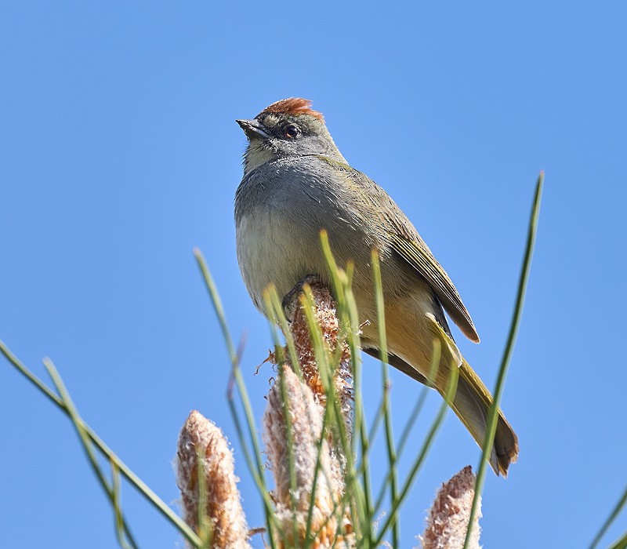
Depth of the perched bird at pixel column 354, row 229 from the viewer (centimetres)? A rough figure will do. 43 centimetres
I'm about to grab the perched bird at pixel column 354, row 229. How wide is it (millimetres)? 62 millimetres
